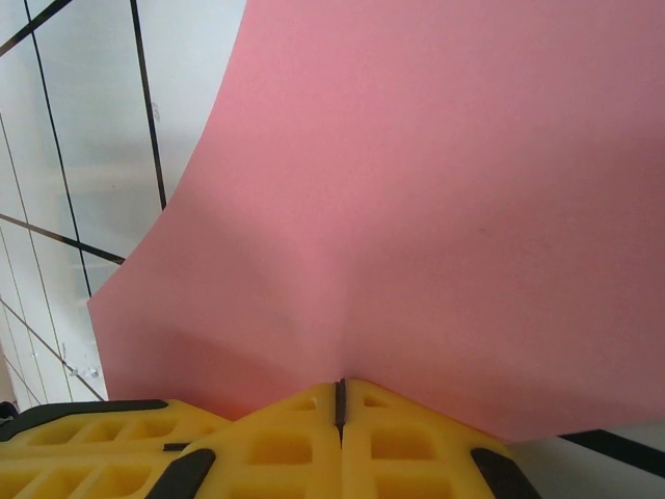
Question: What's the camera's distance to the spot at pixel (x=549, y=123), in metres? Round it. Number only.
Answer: 0.06

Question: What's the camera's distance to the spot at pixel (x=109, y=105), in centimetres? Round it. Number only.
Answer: 15

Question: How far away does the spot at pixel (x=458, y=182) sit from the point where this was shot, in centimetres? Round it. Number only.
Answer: 7

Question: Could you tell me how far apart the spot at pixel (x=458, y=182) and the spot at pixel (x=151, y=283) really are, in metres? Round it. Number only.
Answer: 0.13

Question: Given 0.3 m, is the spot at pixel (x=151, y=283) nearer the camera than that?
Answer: Yes

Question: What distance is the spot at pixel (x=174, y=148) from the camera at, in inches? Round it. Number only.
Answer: 5

